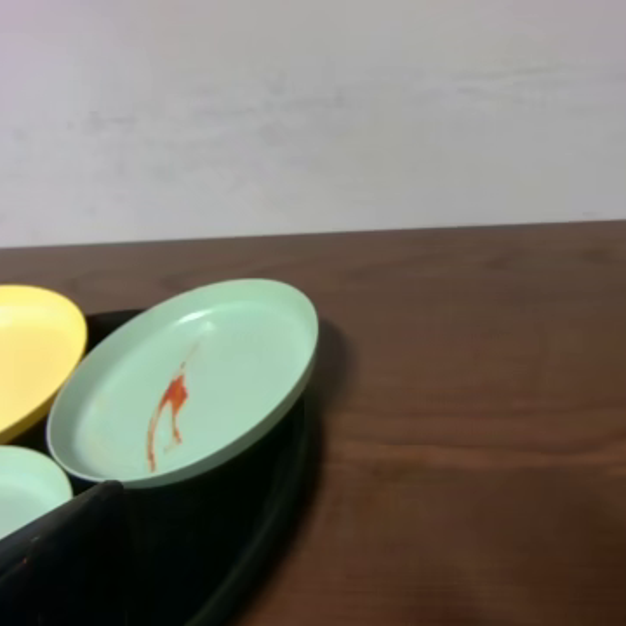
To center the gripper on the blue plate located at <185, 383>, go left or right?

left

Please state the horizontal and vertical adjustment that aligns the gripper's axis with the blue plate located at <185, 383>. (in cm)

14.5 cm left, then 13.2 cm down

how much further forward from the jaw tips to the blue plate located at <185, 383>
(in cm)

approximately 25.5 cm

